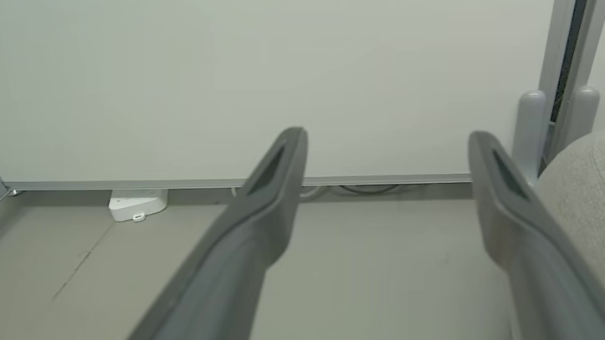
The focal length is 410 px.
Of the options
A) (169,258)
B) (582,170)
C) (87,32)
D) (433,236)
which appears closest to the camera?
(582,170)

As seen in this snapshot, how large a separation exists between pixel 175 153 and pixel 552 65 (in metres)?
0.619

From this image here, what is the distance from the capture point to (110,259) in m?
0.773

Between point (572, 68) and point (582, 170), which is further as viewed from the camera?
point (572, 68)

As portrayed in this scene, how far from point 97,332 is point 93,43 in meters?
0.410

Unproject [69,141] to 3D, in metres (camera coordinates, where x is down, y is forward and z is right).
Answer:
(-0.051, 0.763, -0.381)

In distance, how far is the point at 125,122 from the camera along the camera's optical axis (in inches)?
28.22

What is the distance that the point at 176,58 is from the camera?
0.623m

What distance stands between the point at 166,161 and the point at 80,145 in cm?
14.1

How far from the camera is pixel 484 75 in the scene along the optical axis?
1.801ft

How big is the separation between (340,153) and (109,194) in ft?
1.644

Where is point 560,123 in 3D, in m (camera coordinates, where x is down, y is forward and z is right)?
(-0.070, 0.580, 0.405)

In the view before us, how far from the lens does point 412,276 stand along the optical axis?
0.635 meters

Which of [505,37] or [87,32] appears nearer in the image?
[505,37]

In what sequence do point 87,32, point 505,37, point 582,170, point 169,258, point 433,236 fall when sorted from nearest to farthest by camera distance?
point 582,170, point 505,37, point 87,32, point 433,236, point 169,258

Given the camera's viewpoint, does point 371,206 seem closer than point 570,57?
No

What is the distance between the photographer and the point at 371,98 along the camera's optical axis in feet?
1.994

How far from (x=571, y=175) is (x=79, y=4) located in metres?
0.641

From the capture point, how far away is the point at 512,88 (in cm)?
55.3

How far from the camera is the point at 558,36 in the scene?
1.611ft

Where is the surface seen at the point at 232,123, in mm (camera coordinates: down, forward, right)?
(-76, 682, -109)

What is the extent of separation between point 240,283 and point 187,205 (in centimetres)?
80.2

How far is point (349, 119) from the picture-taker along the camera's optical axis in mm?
639
